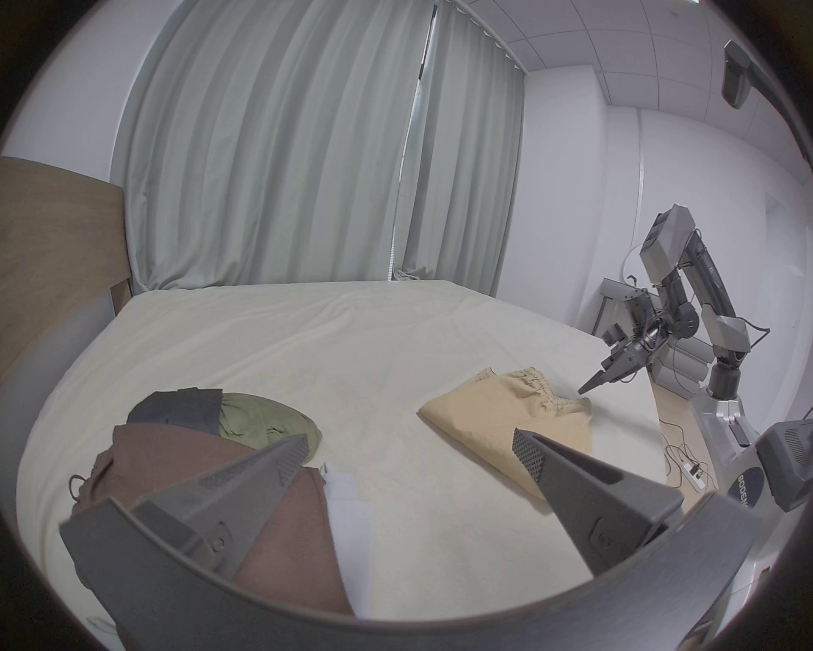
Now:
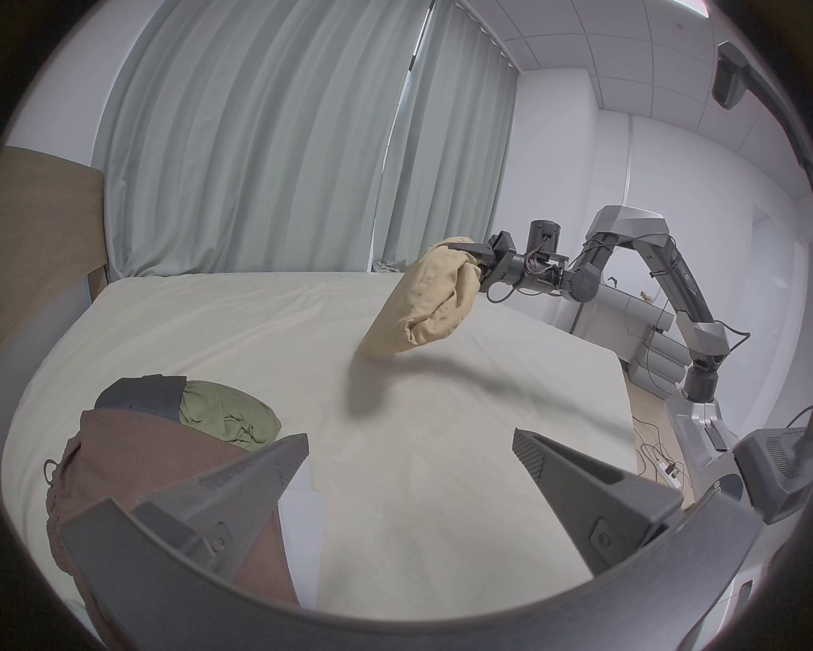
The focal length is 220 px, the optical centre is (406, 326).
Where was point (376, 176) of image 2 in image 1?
[394, 186]
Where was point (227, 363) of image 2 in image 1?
[261, 374]
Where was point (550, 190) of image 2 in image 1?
[565, 190]
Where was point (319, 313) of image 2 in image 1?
[347, 323]
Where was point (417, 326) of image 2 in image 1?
moved
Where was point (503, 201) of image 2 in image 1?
[519, 204]
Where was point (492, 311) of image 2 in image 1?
[515, 316]
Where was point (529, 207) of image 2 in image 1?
[546, 208]
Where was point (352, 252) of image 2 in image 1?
[373, 261]
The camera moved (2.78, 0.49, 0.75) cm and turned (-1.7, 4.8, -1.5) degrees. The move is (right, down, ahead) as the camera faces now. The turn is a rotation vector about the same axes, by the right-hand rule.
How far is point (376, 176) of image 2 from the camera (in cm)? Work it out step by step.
Match in image 1: (394, 186)
Lens distortion: too large to triangulate
Depth by eye ≈ 115.1 cm
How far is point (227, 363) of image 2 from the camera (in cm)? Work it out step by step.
Match in image 1: (261, 374)
Lens distortion: too large to triangulate
Depth by eye ≈ 32.9 cm
